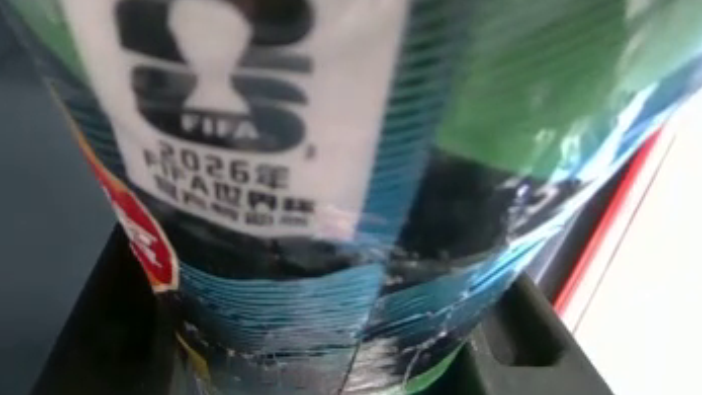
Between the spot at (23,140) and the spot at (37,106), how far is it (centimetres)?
2
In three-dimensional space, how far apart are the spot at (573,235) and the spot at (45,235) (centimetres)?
25
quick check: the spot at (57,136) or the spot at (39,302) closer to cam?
spot at (39,302)
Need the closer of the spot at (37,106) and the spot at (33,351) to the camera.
spot at (33,351)
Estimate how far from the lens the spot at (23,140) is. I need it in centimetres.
31
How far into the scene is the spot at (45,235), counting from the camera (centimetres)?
28
